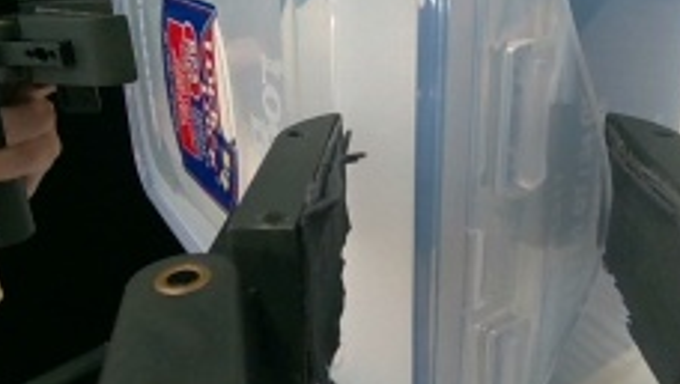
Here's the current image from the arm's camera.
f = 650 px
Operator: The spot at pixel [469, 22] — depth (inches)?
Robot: 3.1 in
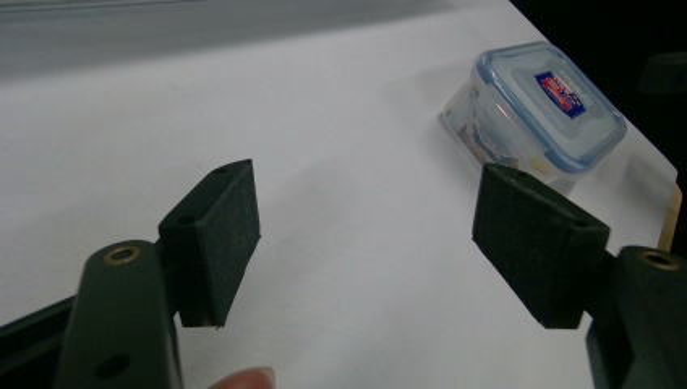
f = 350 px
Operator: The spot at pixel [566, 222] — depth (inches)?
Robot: 3.0 in
